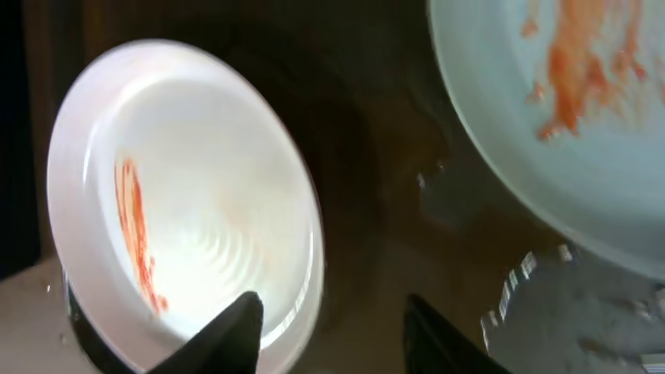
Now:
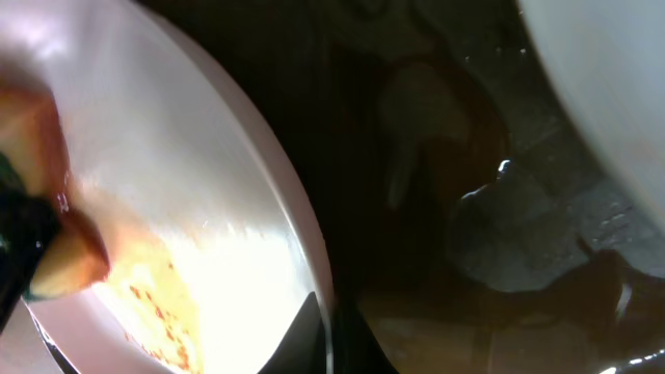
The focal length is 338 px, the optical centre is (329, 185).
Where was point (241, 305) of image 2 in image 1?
[267, 260]
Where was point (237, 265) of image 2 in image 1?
[270, 228]
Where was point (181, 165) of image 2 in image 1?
[243, 156]
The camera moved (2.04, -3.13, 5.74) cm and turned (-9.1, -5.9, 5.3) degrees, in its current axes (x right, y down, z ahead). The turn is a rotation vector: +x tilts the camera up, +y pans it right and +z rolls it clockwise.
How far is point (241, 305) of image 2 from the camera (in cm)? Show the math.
In image 1: (267, 260)
Lens distortion: small
With the camera's turn undone = (267, 260) rotated by (9.1, 5.9, -5.3) degrees = (308, 208)
Parallax in y = 208 - 305 = -97 px
Pixels from centre = 208 - 185 = 23 px
Depth = (focal length * move down - pixels from centre * move ahead) / parallax = (338 * (-3.13) - 23 * 5.74) / (-97) = (-1057.94 - 132.02) / (-97) = -1189.96 / (-97) = 12.3 cm
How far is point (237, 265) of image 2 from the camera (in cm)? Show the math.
In image 1: (270, 228)
Lens distortion: small
With the camera's turn undone = (270, 228) rotated by (9.1, 5.9, -5.3) degrees = (307, 177)
Parallax in y = 177 - 265 = -88 px
Pixels from centre = 177 - 185 = -8 px
Depth = (focal length * move down - pixels from centre * move ahead) / parallax = (338 * (-3.13) - (-8) * 5.74) / (-88) = (-1057.94 - (-45.92)) / (-88) = -1012.02 / (-88) = 11.5 cm
